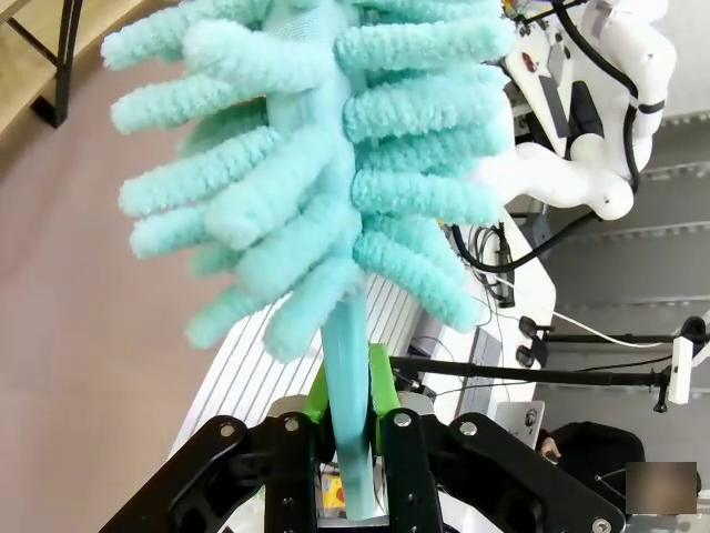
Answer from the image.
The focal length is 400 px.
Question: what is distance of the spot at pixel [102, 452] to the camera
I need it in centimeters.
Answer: 44.9 centimeters

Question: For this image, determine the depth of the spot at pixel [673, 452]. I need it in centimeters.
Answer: 162.2 centimeters

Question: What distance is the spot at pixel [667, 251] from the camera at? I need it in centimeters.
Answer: 226.1 centimeters

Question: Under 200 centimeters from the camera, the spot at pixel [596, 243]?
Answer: no

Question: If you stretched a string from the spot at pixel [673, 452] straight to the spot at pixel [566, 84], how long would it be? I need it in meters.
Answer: 2.249 meters

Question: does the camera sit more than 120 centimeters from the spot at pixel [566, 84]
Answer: yes

